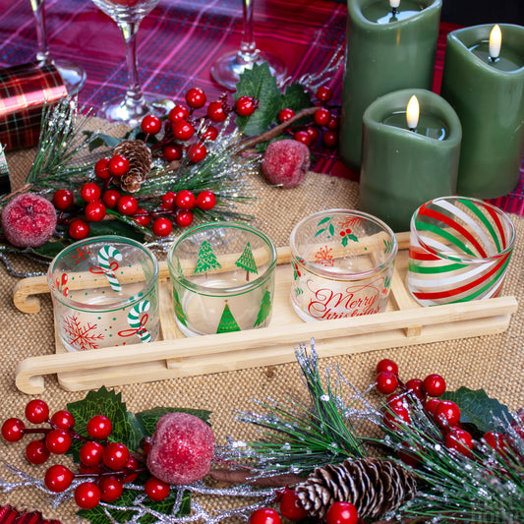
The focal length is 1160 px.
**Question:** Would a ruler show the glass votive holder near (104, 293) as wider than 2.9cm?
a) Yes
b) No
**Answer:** a

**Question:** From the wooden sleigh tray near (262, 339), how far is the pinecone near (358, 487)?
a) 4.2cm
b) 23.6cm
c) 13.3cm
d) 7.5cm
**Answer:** c

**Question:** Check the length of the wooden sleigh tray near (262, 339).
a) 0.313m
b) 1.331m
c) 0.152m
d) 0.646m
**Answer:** a

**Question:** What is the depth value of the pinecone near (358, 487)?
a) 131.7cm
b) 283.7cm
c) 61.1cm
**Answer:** c

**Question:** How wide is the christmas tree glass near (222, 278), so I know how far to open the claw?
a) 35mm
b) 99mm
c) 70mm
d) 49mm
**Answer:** c

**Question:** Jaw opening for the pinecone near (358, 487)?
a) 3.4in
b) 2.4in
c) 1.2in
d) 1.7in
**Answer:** c

